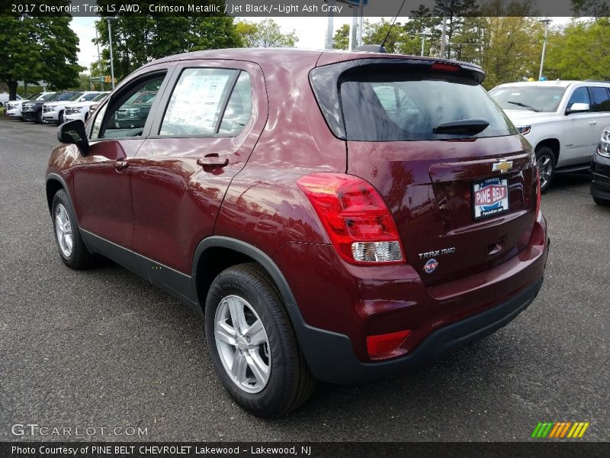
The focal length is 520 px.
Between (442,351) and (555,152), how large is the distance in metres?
7.47

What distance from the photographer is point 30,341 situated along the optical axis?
11.0ft

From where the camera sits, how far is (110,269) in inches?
185

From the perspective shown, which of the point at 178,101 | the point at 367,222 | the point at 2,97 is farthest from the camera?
the point at 2,97

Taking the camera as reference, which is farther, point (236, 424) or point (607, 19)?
point (607, 19)

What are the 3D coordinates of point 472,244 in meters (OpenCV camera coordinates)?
(0.77, 0.07, 2.41)

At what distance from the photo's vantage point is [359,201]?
6.97ft

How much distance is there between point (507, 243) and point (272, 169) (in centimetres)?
125

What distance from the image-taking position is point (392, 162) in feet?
7.13

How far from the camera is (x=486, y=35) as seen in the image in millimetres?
47812

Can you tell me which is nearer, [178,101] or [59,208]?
[178,101]

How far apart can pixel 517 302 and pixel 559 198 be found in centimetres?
646

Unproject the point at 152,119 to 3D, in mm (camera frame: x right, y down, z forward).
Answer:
(-966, -695, 3312)

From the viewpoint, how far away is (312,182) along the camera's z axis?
2213 millimetres

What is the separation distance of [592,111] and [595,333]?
707cm

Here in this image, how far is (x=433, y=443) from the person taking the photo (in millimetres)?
2430

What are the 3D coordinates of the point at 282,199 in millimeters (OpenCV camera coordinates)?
(-98, -128, 2279)

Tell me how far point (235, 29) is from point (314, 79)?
44229mm

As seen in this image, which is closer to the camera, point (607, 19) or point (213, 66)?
point (213, 66)

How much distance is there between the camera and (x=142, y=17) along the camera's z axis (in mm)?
37656

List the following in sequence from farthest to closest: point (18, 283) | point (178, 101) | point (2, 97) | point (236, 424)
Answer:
point (2, 97)
point (18, 283)
point (178, 101)
point (236, 424)

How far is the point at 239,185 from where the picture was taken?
2.51 metres

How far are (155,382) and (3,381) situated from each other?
0.84m
